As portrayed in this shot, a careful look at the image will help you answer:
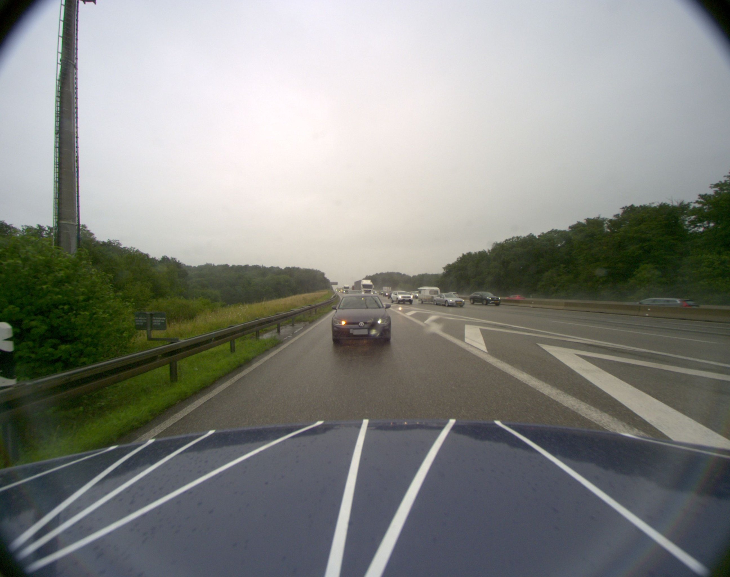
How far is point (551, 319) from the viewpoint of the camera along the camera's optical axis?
1464 cm

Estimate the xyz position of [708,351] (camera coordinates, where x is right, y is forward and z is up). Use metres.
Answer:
(9.44, 7.07, -1.66)

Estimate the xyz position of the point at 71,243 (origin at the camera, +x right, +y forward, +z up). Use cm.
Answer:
(-2947, 2563, 479)

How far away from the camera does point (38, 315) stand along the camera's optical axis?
9.76 ft

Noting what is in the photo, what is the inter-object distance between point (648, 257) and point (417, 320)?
7085 centimetres

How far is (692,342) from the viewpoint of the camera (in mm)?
8532

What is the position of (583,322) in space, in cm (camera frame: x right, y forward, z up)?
(1202, 1421, -170)

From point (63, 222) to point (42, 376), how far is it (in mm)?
34959

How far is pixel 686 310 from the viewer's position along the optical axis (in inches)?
665

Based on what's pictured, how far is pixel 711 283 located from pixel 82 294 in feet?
235

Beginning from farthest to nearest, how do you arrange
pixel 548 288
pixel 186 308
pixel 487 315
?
pixel 548 288 → pixel 186 308 → pixel 487 315

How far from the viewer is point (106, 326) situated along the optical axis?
12.7 ft

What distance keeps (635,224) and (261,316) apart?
78.7 metres

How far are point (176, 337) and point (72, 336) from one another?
6925mm

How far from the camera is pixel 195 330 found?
10.8 m

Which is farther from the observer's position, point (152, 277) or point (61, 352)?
point (152, 277)

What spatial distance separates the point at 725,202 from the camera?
41320 mm

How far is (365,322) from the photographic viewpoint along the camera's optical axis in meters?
6.99

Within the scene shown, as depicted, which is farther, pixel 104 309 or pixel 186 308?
pixel 186 308

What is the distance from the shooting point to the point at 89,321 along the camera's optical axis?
12.8 ft

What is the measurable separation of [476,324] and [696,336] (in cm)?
774

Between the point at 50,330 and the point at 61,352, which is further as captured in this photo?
the point at 61,352

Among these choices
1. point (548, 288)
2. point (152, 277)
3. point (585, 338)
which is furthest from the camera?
point (548, 288)
